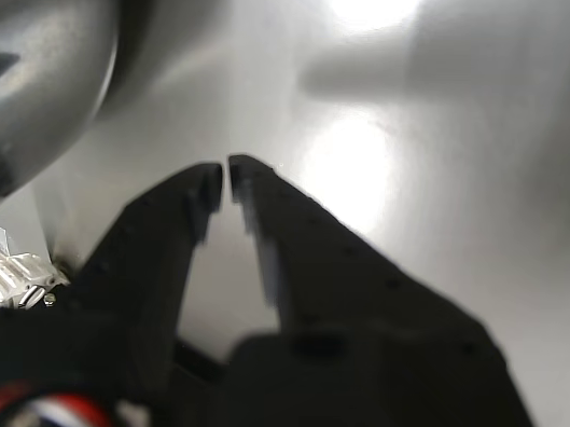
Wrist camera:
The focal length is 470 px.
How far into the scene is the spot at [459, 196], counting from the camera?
0.132 metres

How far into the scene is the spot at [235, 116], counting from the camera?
0.156 metres

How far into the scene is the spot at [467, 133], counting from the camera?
0.119 metres

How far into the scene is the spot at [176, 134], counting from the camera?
0.175 metres

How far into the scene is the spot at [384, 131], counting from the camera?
0.132 metres

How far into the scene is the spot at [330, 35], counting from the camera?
0.122 metres

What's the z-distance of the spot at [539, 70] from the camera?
0.098 metres

